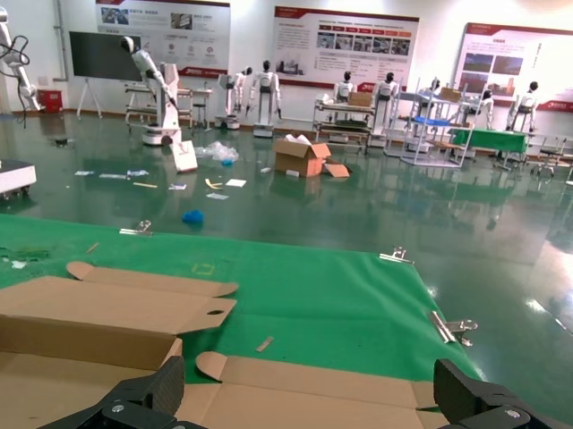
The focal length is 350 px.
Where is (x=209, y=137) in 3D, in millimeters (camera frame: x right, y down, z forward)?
(-1380, -1391, 6102)

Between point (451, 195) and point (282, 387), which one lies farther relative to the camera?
point (451, 195)

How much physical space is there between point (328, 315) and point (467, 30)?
274.03 inches

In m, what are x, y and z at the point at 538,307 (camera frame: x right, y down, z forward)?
(1.529, 0.557, 2.120)

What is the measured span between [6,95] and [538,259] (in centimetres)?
790.5

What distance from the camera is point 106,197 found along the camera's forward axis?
300.9cm

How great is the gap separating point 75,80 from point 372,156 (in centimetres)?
582.5

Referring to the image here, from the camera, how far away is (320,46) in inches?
251.07

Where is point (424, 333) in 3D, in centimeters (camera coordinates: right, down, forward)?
(21.3, 18.2, 54.4)

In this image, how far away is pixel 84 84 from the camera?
6.736 metres

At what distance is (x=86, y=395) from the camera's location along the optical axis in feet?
1.273

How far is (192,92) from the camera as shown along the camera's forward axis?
6.747 m

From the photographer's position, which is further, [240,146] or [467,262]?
[240,146]

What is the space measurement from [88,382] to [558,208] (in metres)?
5.232

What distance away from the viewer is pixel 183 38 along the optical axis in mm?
6659

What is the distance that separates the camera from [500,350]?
1.710 m

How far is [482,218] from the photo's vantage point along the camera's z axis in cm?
361.6

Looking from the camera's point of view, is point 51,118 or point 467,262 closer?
point 467,262

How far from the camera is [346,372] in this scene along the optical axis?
0.452m

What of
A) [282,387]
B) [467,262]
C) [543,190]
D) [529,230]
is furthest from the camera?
[543,190]

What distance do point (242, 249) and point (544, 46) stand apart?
7308 millimetres

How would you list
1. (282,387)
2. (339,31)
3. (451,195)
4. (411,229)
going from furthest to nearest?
(339,31) → (451,195) → (411,229) → (282,387)

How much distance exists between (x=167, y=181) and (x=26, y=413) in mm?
3436
